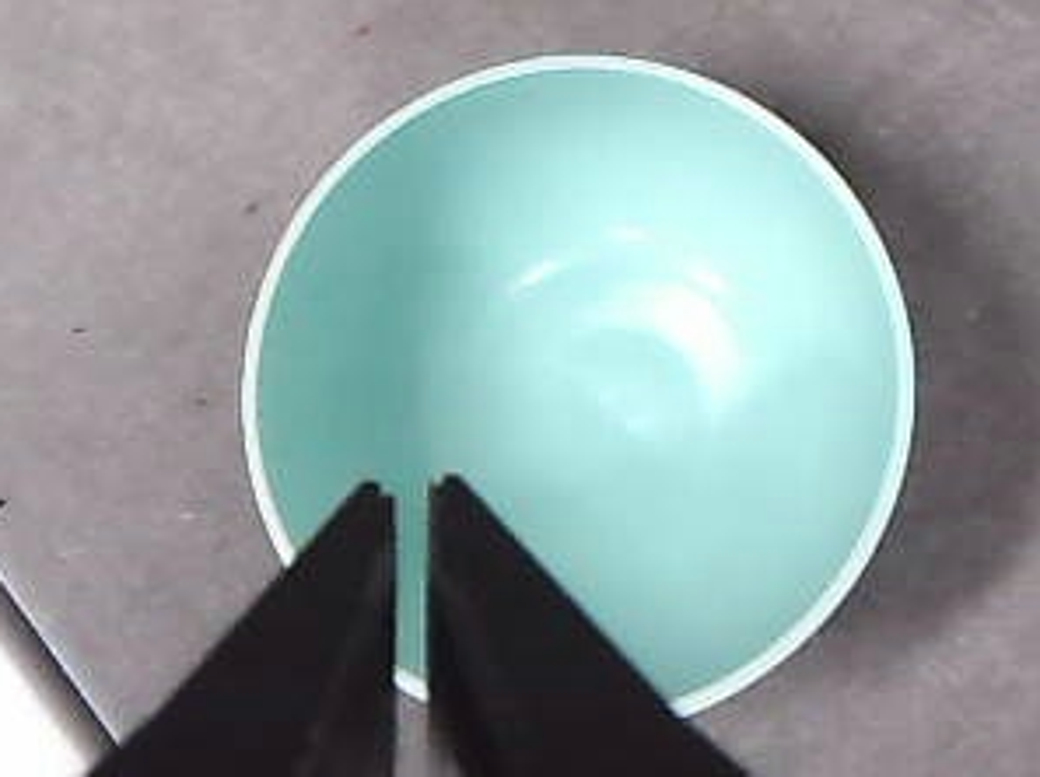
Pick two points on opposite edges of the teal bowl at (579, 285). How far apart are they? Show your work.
Actual size ≈ 12.5 cm
Opposite edges: (245, 358), (909, 402)
Apparent size = √((909 - 245)² + (402 - 358)²) = 665 px
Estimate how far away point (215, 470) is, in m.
0.351
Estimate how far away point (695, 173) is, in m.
0.317
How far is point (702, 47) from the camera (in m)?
0.348
